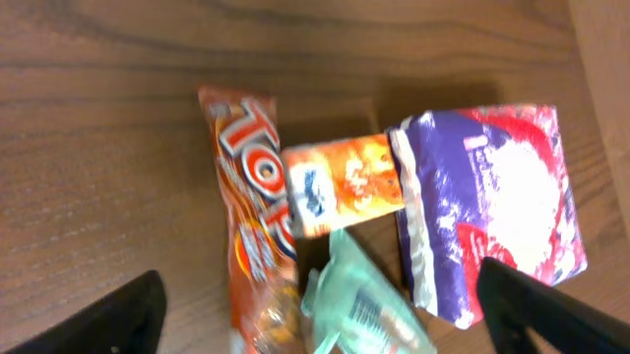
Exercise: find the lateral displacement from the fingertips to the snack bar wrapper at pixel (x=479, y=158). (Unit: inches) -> 4.0 right
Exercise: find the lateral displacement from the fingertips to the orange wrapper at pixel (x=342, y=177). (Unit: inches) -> 0.7 right
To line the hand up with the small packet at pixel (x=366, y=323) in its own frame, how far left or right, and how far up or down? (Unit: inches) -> 1.2 right / 3.0 down
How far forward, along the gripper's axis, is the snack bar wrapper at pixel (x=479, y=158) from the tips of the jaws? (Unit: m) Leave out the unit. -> 0.108
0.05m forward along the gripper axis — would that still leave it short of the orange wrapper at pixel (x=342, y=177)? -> yes
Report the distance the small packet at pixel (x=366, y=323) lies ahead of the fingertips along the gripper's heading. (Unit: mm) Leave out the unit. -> 55
